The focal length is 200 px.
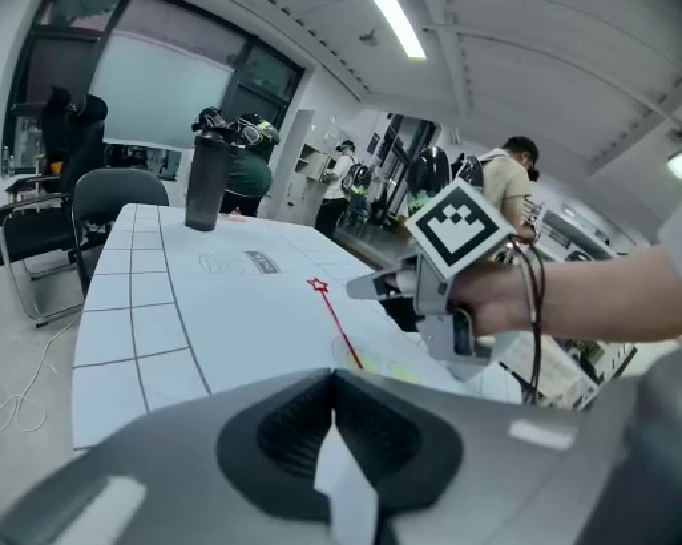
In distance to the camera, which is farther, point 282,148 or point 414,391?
point 282,148

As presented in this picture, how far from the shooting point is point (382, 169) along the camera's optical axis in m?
4.80

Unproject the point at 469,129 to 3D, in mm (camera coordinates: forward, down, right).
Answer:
(2281, -2068, 1913)

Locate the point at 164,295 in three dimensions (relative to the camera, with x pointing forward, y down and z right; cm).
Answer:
(19.0, 2.9, -21.2)

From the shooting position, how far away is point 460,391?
0.866 feet

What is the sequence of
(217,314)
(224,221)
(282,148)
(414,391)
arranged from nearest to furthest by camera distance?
(414,391) < (217,314) < (224,221) < (282,148)

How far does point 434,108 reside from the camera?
2.45 m

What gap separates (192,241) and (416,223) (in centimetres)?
37.8

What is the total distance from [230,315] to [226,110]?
3119 mm

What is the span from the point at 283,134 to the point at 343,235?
6.317ft

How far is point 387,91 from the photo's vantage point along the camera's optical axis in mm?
2660

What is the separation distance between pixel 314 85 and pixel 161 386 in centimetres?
363.2

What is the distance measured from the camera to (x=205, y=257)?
296 mm

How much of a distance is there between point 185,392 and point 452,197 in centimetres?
27.9

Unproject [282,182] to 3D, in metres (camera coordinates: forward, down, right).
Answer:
(2.621, -1.283, -0.822)

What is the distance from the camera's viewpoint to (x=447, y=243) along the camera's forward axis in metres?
0.16

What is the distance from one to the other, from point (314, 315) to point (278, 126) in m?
3.38

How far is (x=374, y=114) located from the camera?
11.294ft

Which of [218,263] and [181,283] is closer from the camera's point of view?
[181,283]

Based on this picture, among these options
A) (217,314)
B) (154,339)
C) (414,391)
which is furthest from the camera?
(217,314)

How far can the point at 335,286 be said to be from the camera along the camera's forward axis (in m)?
0.41

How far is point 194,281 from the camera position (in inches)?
9.37

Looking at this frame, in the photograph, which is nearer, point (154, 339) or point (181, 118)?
point (154, 339)
